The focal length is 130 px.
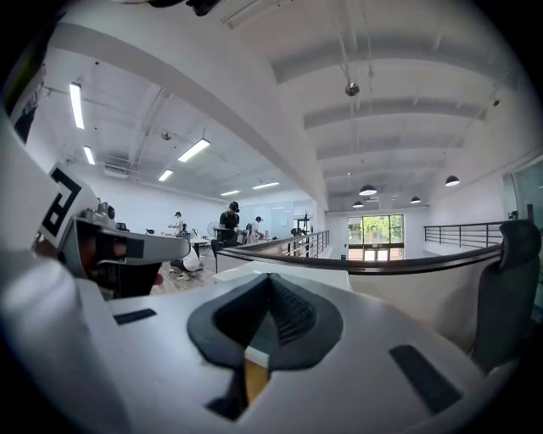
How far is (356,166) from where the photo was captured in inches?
154.41

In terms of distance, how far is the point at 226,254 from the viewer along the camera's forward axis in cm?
84.3

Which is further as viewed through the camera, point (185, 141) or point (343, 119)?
point (185, 141)

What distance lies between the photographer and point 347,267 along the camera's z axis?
1.562ft

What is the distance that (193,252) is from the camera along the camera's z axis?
245.1 cm

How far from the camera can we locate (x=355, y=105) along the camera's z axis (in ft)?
6.431

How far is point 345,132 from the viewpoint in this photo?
272.2cm

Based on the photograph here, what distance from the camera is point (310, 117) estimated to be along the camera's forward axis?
8.362 feet

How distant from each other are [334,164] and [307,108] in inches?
92.13

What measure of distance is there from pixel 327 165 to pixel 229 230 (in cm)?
409.1

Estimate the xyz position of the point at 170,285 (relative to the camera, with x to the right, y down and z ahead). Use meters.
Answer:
(-1.899, 1.397, 1.844)

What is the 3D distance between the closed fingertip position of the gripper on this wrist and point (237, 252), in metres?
0.822

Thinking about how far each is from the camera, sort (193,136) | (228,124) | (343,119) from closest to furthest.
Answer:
1. (228,124)
2. (343,119)
3. (193,136)

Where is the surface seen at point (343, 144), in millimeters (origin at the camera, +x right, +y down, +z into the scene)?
(2086, -1930, 3144)

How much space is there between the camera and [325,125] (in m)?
2.604

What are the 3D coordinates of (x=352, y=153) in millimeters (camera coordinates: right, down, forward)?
(2467, -1741, 3279)

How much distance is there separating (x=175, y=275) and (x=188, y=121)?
11.364 feet

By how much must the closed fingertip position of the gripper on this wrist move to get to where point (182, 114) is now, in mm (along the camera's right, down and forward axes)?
(-1841, -2109, 1869)

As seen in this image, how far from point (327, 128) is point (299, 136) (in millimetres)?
902

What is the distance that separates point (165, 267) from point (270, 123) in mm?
3918

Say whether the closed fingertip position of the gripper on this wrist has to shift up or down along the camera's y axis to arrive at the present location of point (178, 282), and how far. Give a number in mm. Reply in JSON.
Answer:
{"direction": "down", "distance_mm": 1361}

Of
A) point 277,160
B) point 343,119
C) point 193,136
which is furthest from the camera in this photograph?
point 193,136

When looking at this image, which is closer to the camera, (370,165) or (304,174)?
(304,174)

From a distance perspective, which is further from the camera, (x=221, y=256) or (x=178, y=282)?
(x=178, y=282)

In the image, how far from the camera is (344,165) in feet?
13.136

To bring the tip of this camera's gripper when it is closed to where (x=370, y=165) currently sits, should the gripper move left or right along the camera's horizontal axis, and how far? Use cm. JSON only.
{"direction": "right", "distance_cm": 355.9}

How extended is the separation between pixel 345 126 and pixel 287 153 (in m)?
2.091
